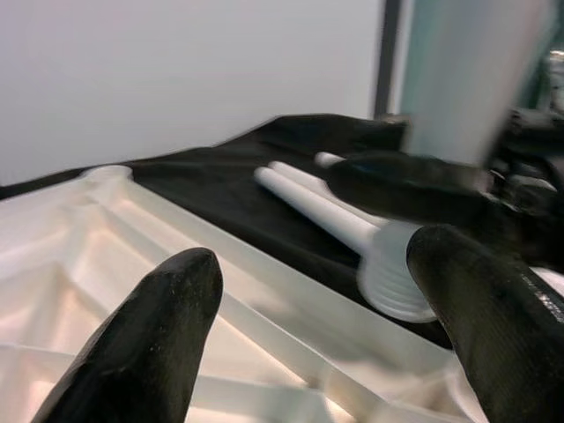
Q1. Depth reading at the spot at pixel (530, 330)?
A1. 6.1cm

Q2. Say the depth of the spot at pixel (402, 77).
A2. 83.6cm

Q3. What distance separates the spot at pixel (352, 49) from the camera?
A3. 82.2cm

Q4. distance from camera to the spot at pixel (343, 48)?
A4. 80.8cm

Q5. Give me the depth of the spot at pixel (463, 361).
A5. 7.7cm

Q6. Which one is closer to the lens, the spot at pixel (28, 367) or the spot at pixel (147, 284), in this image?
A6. The spot at pixel (147, 284)

